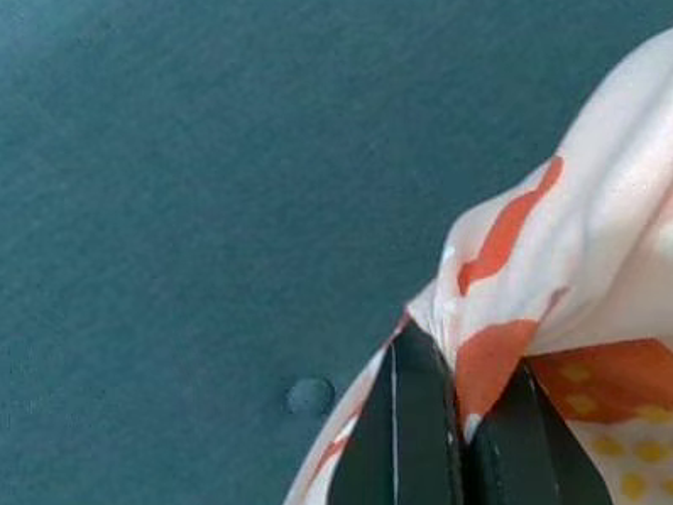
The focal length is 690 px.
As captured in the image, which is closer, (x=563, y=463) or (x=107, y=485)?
(x=563, y=463)

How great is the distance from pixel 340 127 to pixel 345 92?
1.6 cm

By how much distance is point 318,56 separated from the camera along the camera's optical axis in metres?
0.293

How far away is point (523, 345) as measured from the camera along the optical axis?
0.079 meters

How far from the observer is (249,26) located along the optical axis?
0.281 metres

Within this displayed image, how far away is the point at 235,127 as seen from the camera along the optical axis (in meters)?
0.294

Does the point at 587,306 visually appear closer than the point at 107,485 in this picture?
Yes

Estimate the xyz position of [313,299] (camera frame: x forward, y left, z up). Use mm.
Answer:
(337, 11, -23)

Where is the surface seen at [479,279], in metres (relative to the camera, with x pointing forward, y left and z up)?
(0.087, -0.018, -0.003)

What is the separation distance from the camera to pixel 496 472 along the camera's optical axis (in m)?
0.074

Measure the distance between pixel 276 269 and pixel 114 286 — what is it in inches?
2.81

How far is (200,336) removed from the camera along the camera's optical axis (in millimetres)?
327

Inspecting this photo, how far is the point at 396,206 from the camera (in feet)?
1.089

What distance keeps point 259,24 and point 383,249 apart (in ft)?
0.396

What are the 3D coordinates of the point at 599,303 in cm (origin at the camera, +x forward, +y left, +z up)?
(8.0, -3.2, -0.6)

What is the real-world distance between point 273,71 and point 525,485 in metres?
0.244

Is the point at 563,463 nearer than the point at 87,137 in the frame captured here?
Yes

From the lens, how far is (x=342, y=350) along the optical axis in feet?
1.166

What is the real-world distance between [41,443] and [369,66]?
227 millimetres

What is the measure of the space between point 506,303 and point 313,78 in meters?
0.231

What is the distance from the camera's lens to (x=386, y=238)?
1.106 feet
